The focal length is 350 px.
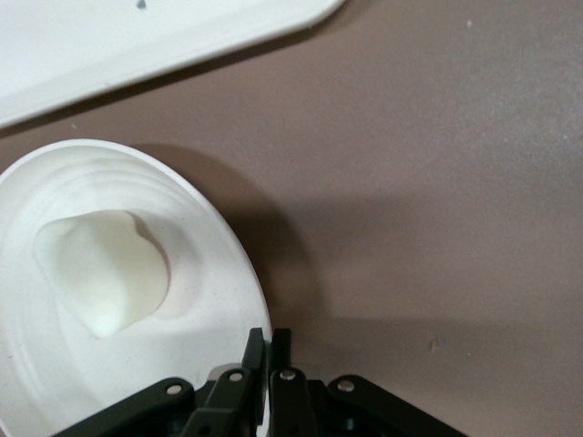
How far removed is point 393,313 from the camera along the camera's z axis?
0.517 feet

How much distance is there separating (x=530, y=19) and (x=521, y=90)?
25mm

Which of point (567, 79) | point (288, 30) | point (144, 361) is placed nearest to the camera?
point (567, 79)

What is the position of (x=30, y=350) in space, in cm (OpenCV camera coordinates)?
(-15.8, 7.9, 20.9)

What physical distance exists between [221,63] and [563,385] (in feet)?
0.662

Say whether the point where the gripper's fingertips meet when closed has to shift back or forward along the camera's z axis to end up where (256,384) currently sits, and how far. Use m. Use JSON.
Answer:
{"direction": "back", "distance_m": 0.041}

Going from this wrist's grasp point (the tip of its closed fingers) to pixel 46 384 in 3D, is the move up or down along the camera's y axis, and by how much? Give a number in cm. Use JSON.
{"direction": "down", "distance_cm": 3.9}

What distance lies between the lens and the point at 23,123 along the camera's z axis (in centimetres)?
20.5

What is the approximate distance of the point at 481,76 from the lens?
135mm

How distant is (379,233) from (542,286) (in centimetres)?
6.6

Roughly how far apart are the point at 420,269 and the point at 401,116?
0.065 m

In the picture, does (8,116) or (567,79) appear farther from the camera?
(8,116)

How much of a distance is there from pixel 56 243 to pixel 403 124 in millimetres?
154

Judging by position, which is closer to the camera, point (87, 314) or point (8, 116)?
point (87, 314)

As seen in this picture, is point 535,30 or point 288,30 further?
point 288,30

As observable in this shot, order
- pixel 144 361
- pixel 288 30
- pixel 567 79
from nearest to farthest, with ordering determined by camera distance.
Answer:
pixel 567 79 < pixel 288 30 < pixel 144 361

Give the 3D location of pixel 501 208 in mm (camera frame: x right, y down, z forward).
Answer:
(83, -5, 139)

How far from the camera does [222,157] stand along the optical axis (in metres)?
0.172

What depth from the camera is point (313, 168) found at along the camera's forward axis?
6.28 inches

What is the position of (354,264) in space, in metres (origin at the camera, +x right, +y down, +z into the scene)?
(0.028, 0.020, 0.160)

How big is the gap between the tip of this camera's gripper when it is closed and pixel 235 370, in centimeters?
4.6

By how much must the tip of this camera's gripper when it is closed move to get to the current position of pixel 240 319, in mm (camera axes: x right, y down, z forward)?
(-14, -13, 3)

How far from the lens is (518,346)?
0.144 meters

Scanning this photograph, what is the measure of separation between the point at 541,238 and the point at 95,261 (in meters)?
0.182

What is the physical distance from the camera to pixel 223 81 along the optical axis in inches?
6.54

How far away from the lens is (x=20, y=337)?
20.8cm

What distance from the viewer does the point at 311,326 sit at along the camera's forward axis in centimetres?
17.0
